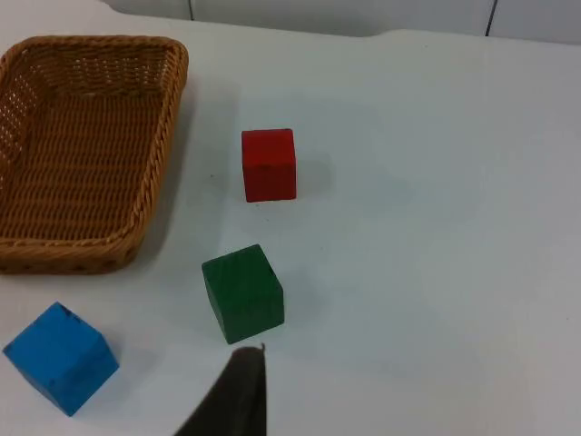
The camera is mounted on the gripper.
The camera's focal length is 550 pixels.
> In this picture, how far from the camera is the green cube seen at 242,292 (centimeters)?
40.9 cm.
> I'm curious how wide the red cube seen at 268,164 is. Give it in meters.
0.048 m.
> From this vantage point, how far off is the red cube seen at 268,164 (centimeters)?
49.7 cm.
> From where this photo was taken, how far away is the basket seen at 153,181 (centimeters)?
46.4 cm.
